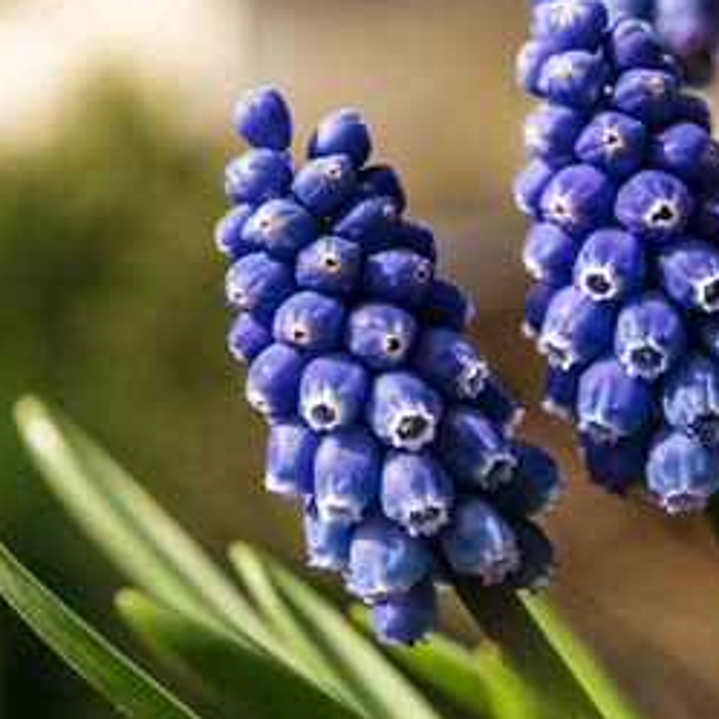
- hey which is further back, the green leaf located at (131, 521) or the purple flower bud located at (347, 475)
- The green leaf
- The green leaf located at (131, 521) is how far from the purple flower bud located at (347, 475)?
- 2.8 inches
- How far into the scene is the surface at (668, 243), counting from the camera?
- 9.1 inches
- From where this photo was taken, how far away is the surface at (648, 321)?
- 9.1 inches
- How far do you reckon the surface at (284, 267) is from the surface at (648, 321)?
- 1.1 inches
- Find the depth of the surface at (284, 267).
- 8.9 inches
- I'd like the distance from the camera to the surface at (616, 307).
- 9.2 inches
